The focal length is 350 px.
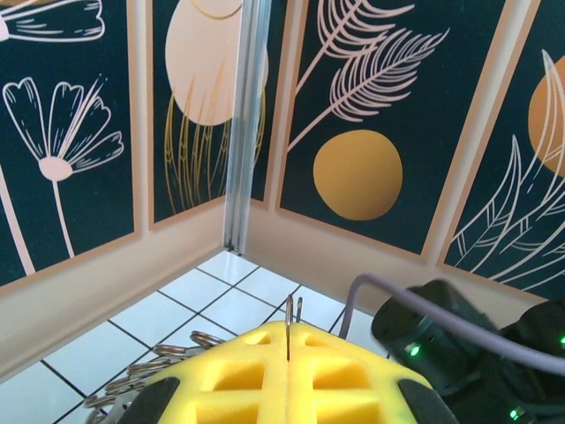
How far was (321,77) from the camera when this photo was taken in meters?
0.649

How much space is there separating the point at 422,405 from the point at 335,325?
1.911ft

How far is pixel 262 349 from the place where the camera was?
0.075 m

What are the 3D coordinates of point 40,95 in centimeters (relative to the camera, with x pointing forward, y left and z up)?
(39.7, 27.6, 13.6)

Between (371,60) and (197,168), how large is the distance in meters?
0.373

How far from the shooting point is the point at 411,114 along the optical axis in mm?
594

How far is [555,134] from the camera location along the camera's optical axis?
0.507m

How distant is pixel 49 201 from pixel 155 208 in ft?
0.610

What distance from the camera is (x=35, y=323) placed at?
47.1 centimetres

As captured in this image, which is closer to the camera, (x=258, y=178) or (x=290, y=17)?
(x=290, y=17)

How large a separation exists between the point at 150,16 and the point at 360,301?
632 millimetres

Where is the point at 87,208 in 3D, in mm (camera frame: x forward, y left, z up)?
(497, 276, 7)

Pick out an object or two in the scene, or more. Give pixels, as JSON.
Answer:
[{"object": "keyring", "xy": [207, 337]}]

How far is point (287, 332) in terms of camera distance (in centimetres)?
8.3

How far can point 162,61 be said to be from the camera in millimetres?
532

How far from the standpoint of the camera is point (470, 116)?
552mm

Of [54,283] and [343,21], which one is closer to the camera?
[54,283]

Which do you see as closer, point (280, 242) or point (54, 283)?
point (54, 283)
